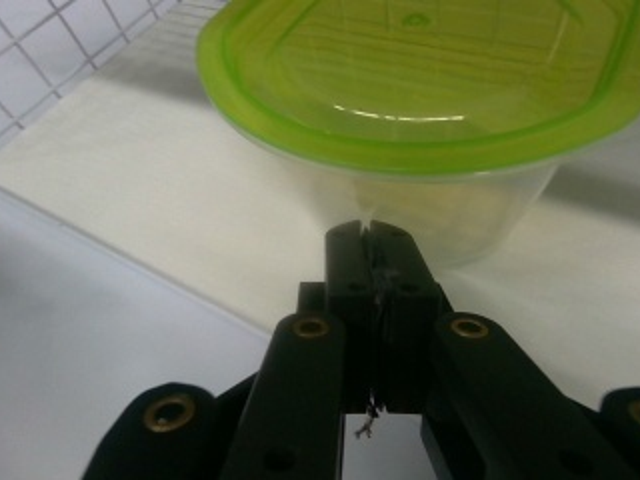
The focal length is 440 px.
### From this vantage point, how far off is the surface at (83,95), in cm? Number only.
22.0

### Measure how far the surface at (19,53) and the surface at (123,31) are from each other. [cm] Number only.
10.4

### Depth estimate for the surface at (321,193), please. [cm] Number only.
15.6

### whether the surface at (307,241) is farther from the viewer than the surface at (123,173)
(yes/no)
no

